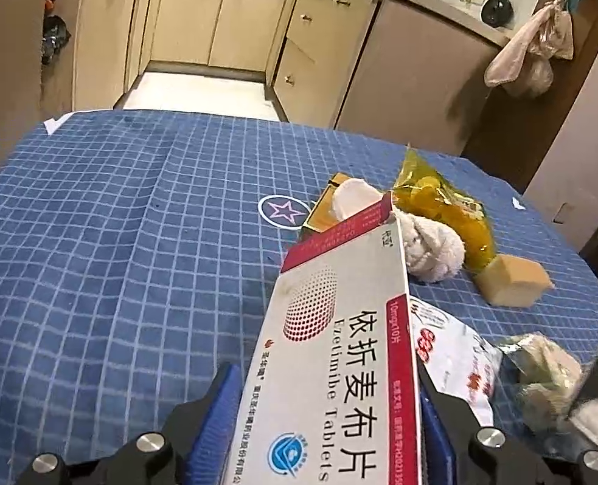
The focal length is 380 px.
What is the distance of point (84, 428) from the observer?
120 millimetres

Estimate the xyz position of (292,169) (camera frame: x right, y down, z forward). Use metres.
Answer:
(-0.006, -0.065, 0.331)

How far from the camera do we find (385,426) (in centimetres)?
7.6

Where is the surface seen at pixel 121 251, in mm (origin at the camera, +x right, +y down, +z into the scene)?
(-105, 3, 203)

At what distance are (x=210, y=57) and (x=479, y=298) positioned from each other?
8.084ft

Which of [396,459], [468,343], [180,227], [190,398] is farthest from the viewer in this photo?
[180,227]

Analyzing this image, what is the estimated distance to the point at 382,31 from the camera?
94.2cm

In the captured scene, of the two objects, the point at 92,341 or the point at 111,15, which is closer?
the point at 92,341

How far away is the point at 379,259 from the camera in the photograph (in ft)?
0.439

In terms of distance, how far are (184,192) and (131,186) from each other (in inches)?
1.62

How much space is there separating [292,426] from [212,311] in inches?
4.22

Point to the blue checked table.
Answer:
(75, 273)

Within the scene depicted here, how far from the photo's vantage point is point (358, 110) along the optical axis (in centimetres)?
110.4

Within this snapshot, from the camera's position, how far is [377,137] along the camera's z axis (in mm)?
1171

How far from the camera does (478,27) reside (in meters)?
0.941

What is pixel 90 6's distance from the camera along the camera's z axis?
2.616 feet

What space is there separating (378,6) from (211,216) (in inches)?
38.50

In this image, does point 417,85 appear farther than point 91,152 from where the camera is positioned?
Yes
